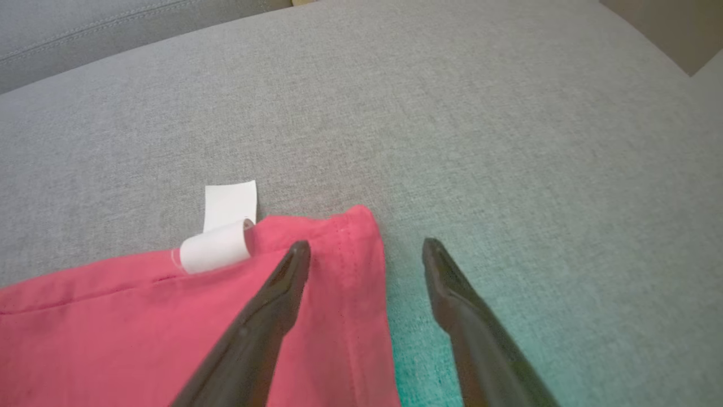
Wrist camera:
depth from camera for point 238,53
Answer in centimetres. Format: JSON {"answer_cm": 20.7}
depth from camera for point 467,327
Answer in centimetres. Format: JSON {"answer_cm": 7.2}
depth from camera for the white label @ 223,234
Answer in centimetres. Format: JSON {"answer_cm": 11.4}
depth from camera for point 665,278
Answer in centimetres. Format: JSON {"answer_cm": 12.6}
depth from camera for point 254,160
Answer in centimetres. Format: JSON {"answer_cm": 15.7}
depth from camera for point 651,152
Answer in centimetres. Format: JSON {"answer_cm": 15.6}
